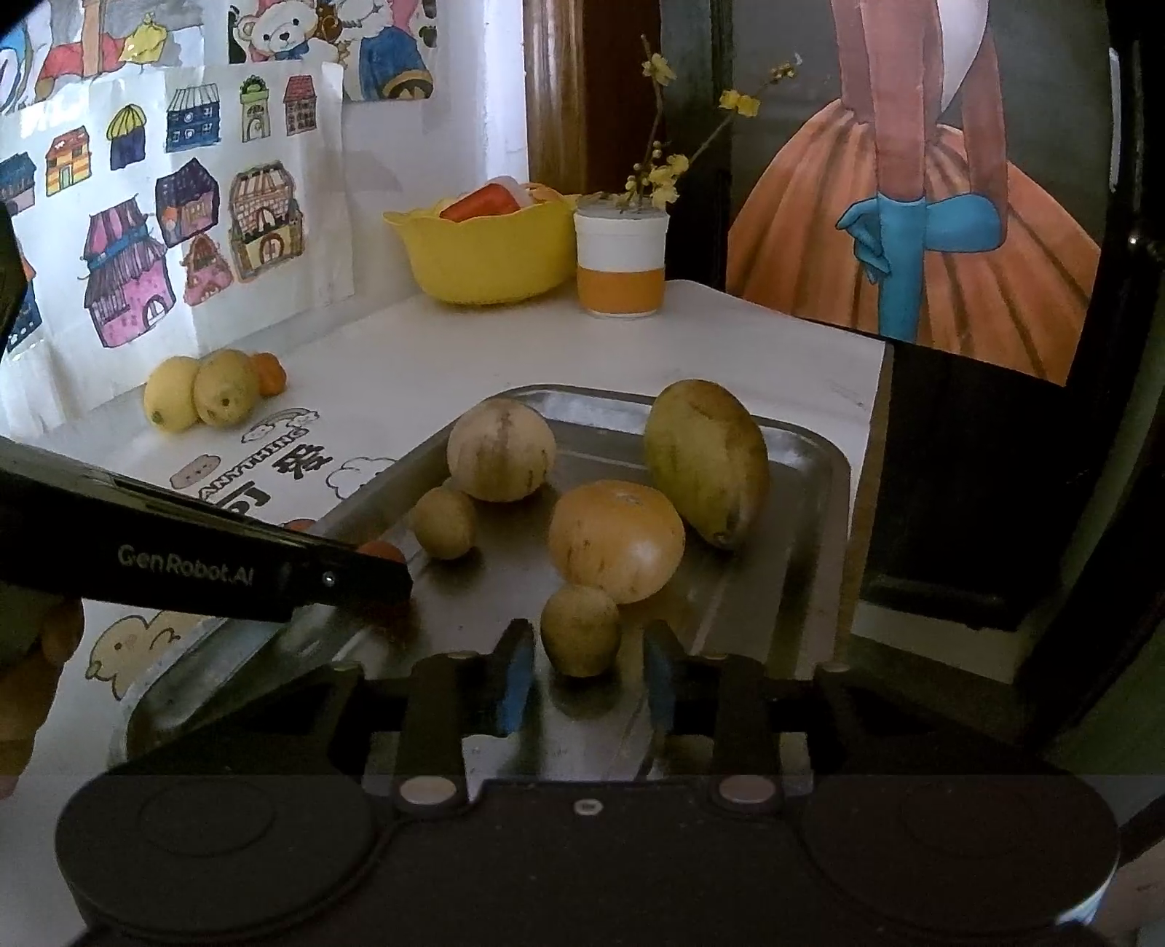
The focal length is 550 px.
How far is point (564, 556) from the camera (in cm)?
18.1
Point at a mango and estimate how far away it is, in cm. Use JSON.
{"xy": [707, 459], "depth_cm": 20.4}
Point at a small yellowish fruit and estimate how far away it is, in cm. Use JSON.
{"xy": [443, 521], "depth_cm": 20.8}
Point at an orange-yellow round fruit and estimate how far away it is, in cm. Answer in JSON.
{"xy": [614, 540], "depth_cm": 17.2}
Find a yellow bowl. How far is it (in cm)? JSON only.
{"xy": [484, 255], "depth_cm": 44.2}
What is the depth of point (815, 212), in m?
0.649
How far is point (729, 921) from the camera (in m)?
0.037
